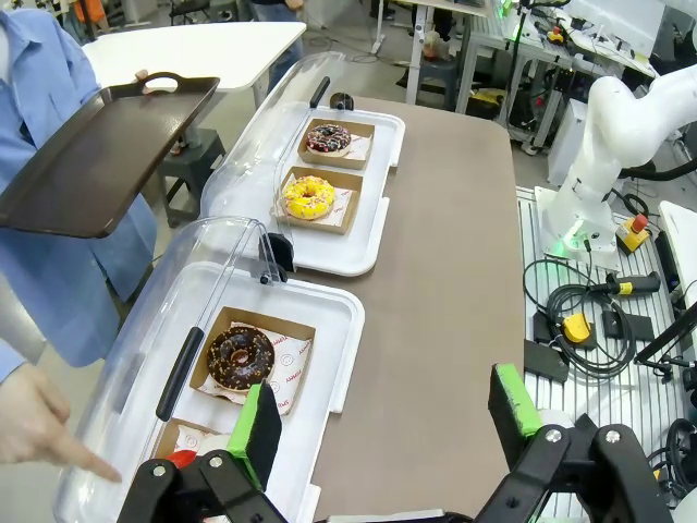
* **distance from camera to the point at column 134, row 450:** 294 millimetres
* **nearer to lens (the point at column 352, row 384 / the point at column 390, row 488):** the point at column 390, row 488
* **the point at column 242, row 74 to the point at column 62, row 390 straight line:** 1420 millimetres
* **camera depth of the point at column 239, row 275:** 600 millimetres
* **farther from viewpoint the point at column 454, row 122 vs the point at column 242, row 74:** the point at column 242, row 74
